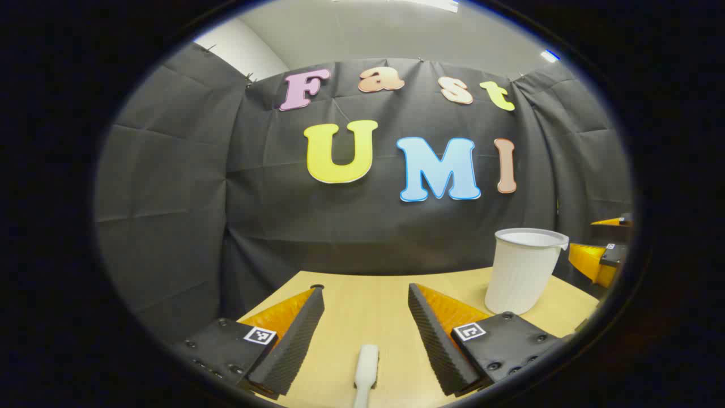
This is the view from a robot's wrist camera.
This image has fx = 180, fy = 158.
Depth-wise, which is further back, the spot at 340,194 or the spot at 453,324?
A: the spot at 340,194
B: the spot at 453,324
A
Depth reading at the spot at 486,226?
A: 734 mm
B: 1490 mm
A
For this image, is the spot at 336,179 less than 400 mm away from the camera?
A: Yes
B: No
B
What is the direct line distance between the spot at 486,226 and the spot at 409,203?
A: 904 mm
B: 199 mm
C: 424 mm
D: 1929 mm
C
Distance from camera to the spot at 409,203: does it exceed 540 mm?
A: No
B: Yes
B
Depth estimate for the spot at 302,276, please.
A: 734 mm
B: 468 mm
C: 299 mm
A
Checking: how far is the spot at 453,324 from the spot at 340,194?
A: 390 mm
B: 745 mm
B
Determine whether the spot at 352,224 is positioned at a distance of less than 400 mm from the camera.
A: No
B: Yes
A
